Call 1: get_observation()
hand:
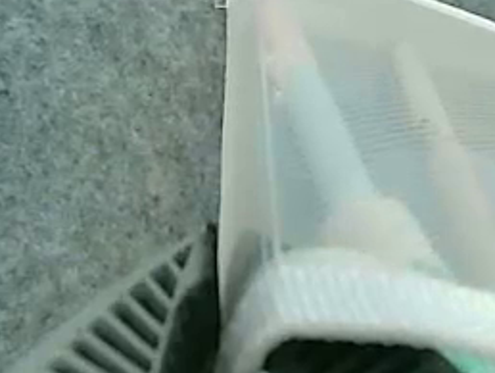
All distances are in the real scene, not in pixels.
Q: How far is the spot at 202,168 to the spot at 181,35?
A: 4.1 centimeters.
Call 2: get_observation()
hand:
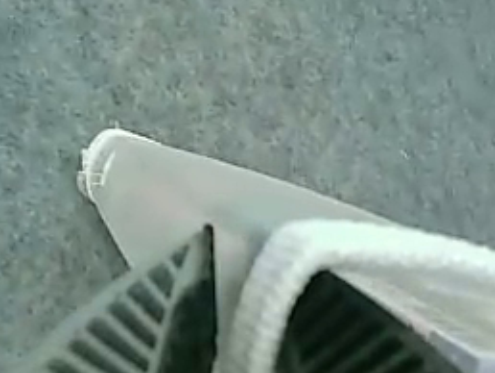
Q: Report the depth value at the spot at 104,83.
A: 30.4 centimeters.
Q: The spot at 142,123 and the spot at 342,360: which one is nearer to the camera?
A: The spot at 342,360.
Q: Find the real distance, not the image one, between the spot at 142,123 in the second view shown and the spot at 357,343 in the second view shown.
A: 21.3 centimeters.
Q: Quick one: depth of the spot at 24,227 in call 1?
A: 24.0 centimeters.
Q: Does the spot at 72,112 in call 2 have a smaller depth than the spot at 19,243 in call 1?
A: No.
